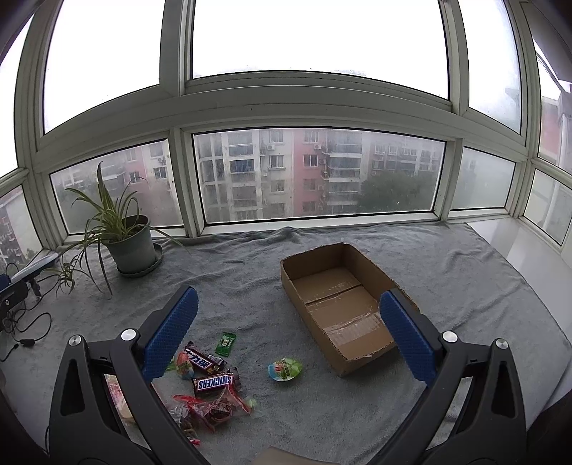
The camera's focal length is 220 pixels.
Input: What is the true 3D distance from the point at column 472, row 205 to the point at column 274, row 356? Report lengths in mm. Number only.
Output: 1040
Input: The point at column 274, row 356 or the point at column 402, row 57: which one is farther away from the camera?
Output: point at column 402, row 57
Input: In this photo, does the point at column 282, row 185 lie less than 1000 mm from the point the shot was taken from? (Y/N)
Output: Y
